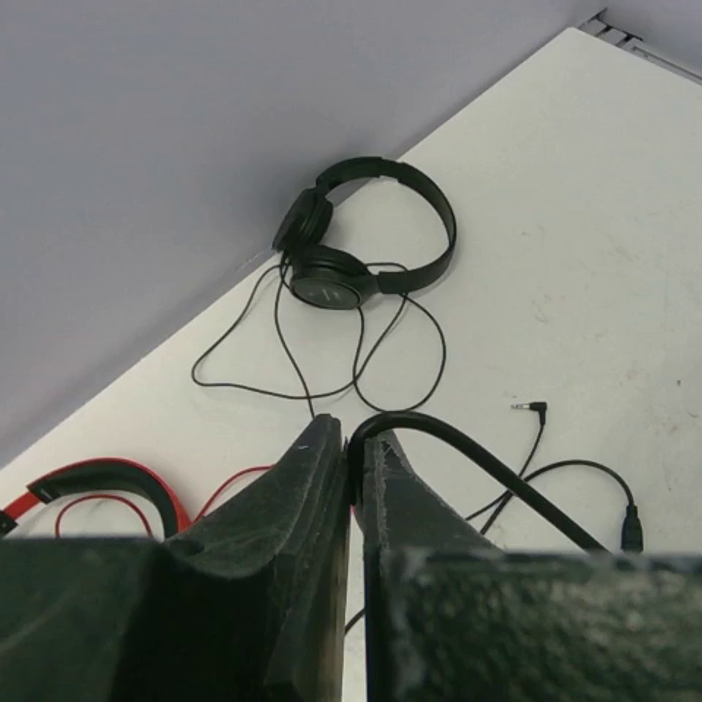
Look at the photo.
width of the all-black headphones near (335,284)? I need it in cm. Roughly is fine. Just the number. 17
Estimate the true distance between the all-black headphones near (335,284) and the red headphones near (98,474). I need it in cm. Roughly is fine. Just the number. 25
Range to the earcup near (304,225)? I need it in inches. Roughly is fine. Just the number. 23
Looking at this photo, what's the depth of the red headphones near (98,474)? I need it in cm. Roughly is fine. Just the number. 51
